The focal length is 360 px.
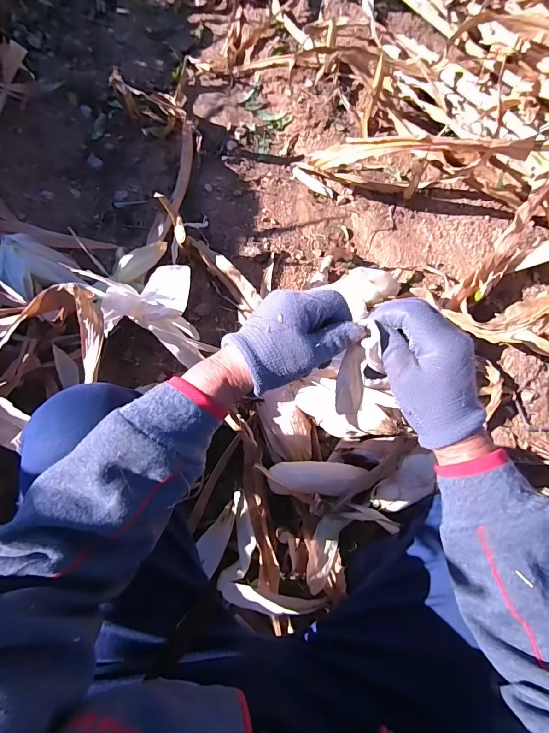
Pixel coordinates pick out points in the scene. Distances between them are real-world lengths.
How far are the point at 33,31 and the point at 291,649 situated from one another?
5.367 feet

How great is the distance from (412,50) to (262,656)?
147.6 cm

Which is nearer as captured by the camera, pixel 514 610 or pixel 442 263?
pixel 514 610

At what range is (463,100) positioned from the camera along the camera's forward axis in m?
1.018

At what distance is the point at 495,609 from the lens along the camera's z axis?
25.6 cm

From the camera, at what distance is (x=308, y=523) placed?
2.248ft

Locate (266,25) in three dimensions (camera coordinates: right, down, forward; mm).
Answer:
(-24, -1078, 1151)

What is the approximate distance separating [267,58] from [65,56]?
0.598 m

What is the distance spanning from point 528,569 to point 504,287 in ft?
2.721

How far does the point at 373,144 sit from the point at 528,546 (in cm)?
81.1

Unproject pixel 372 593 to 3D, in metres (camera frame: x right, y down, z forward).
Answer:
(0.099, 0.230, 0.369)

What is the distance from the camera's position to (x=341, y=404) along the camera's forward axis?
360mm

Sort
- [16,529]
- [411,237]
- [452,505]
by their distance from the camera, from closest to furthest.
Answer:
[16,529]
[452,505]
[411,237]

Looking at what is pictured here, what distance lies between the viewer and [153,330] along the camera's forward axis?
0.653 meters

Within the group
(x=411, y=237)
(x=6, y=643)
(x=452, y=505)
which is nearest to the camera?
(x=6, y=643)

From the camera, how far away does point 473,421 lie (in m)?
0.273

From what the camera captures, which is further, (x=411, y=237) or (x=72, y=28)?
(x=72, y=28)

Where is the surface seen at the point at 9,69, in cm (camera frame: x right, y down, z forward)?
(-59.8, -66.9, 82.3)

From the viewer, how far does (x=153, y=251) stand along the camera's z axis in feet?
2.585

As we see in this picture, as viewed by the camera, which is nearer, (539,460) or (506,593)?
(506,593)

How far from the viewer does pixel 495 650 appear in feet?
0.820

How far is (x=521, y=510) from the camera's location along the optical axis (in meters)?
0.254

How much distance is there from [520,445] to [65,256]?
41.73 inches
